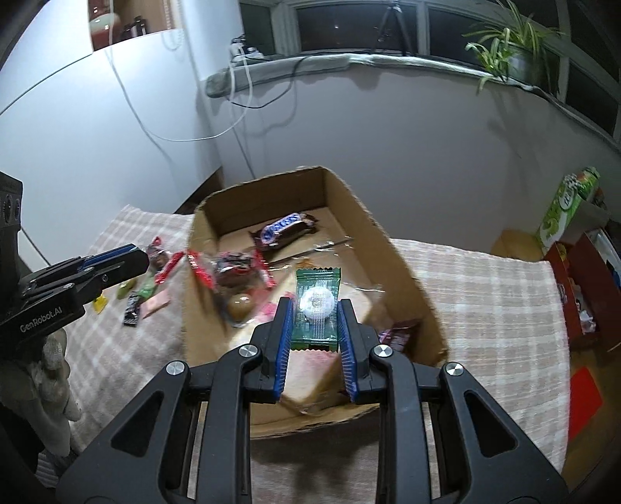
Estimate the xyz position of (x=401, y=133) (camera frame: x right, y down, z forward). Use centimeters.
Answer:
(22.1, -27.5, 51.6)

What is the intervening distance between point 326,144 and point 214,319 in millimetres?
544

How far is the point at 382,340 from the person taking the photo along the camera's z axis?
156 millimetres

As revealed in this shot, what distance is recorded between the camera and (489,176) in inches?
19.51

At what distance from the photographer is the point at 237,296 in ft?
0.725

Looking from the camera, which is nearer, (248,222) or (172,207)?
(248,222)

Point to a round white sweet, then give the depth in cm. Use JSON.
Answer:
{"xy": [316, 302], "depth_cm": 12.4}

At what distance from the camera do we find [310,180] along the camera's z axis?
29.8 centimetres

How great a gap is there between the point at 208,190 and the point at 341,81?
0.603 meters

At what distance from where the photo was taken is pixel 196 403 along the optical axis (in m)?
0.063

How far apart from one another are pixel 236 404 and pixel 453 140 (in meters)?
0.639

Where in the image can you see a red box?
(582, 279)

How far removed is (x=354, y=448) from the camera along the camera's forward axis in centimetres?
13.2

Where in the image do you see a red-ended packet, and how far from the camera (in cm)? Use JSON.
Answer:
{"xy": [232, 267], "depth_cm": 21.5}

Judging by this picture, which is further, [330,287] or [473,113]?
[473,113]

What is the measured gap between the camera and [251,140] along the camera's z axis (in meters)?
0.668

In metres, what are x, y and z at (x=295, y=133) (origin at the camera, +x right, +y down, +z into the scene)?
(-0.044, -0.307, 0.610)

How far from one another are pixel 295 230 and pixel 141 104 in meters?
0.537

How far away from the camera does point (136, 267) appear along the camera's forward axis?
14.2 cm

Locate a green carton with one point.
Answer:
(566, 205)

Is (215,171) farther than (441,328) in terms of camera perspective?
Yes
